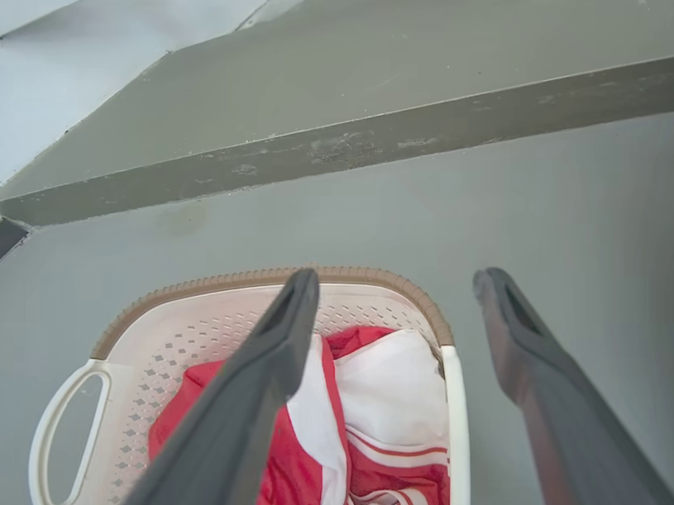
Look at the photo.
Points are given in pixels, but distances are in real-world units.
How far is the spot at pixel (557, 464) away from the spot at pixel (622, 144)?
Approx. 43.8 cm
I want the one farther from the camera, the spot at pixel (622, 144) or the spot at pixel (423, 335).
The spot at pixel (622, 144)
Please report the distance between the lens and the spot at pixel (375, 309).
Approx. 31.2 cm
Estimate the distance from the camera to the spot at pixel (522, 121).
Approx. 41.4 cm
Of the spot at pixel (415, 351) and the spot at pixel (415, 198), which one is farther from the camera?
The spot at pixel (415, 198)
